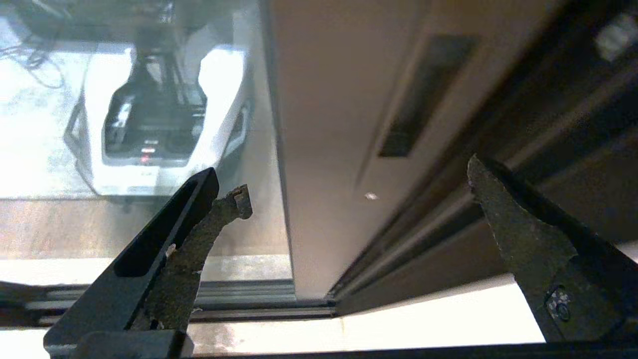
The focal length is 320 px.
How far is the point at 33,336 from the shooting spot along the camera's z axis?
1011 millimetres

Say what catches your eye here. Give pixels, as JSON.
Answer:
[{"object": "floor track", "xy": [259, 304]}]

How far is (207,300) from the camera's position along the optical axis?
3.386 feet

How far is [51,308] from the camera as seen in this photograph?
3.263ft

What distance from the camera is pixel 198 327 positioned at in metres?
1.020

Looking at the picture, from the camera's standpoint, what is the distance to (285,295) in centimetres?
104.4
